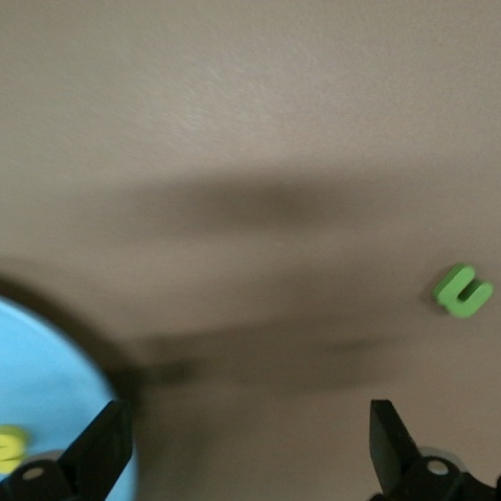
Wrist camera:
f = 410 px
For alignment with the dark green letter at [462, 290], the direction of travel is right.
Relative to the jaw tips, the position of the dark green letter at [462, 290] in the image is higher.
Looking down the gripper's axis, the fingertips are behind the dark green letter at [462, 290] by 5.6cm.
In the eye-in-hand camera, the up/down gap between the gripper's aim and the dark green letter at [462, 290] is 3.9cm up.
